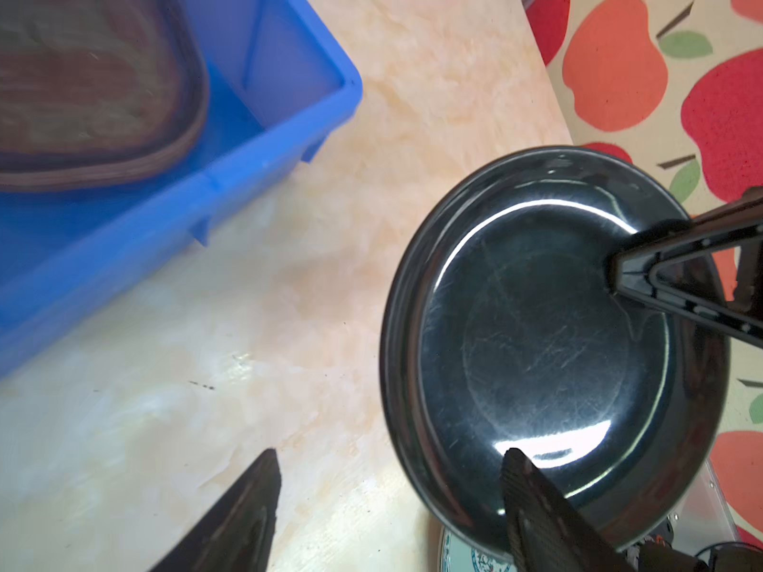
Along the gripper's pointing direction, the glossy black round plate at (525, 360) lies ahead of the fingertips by 47 millimetres.
